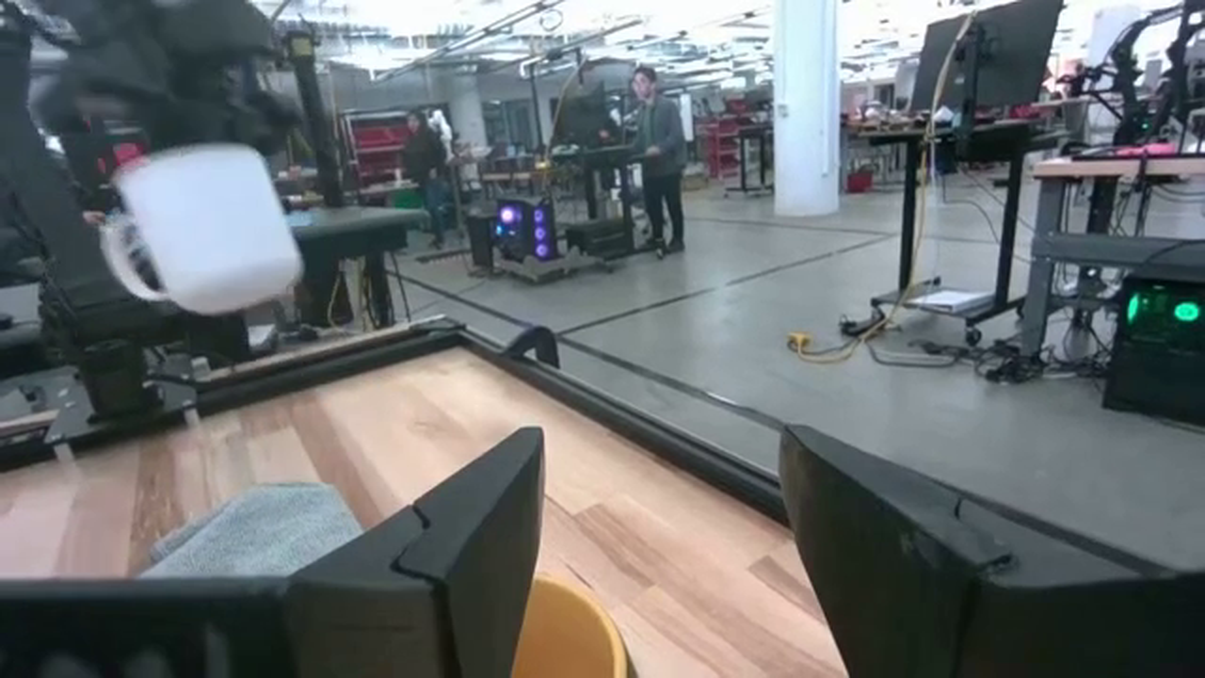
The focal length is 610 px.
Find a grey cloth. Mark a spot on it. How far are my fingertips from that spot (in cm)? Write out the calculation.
Where the fingertips would meet: at (662, 446), depth ≈ 10.9 cm
Grey cloth: at (287, 524), depth ≈ 39.6 cm
Forward = object depth - fingertip depth = 39.6 - 10.9 = 28.7 cm
Right of the fingertips ≈ -21.7 cm
Down from the fingertips ≈ 10.1 cm
Total distance = √(forward² + right² + down²) = √(28.7² + (-21.7)² + 10.1²) = 37.4 cm
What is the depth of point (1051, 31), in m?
2.46
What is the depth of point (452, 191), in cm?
546.6
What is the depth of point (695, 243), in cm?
582.0
